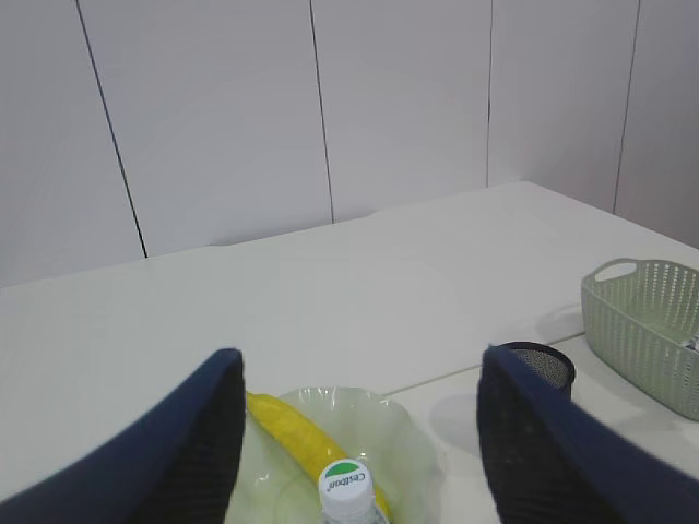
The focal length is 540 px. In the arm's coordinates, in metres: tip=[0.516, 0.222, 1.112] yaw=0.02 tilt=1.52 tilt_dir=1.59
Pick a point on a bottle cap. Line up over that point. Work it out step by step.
Bottle cap: pixel (346, 487)
Where the gripper would land: below the image
Gap right in the image ≈ -0.013 m
Gap up in the image ≈ 0.134 m
Image right, in the arm's axes = (cos(yaw), sin(yaw)) = (cos(0.02), sin(0.02)) = (1.000, 0.020)
Image up, in the arm's axes = (-sin(yaw), cos(yaw)) = (-0.020, 1.000)
Move = gap right · image right + gap up · image up = -0.013 · (1.000, 0.020) + 0.134 · (-0.020, 1.000) = (-0.016, 0.134) m
Goal = tip + move = (0.516, 0.222) + (-0.016, 0.134) = (0.500, 0.356) m
Distance to move = √((-0.016)² + 0.134²) = 0.135 m
Lined up before the move (within 0.02 m)? 0.135 ≥ 0.02, so no
